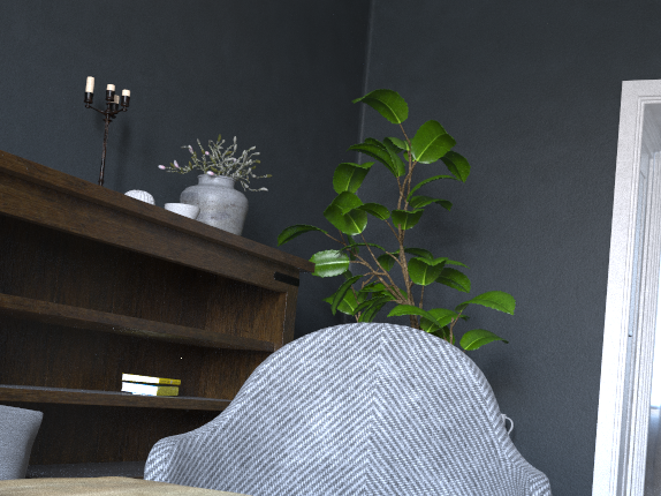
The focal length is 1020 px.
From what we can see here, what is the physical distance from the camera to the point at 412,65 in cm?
542

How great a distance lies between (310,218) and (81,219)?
2.26 m

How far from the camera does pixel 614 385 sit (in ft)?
15.3

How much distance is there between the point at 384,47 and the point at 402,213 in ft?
5.68

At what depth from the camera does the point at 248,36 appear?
441cm

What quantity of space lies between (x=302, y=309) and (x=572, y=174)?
4.81ft

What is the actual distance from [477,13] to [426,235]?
1.17 meters

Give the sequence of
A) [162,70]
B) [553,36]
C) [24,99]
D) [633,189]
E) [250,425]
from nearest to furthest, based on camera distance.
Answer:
[250,425] < [24,99] < [162,70] < [633,189] < [553,36]

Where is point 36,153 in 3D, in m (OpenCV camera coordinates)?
(-0.91, -0.29, 3.25)

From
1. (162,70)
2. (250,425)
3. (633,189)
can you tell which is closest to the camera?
(250,425)

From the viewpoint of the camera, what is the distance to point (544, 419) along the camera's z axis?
4809 mm

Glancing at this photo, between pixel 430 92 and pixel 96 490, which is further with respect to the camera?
pixel 430 92

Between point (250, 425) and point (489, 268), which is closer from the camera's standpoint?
point (250, 425)

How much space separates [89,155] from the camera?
11.4 ft

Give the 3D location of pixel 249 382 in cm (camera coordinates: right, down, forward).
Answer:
(-15, 24, 183)

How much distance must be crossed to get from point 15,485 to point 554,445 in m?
4.04

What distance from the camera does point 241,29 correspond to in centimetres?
436

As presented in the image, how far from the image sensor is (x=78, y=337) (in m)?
3.36

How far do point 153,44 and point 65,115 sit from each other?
58 centimetres

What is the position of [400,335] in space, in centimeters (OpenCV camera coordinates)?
(13, 16, 191)

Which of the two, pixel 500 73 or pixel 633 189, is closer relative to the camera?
pixel 633 189

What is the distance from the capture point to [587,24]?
5.06 metres

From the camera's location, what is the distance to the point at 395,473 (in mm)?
1824
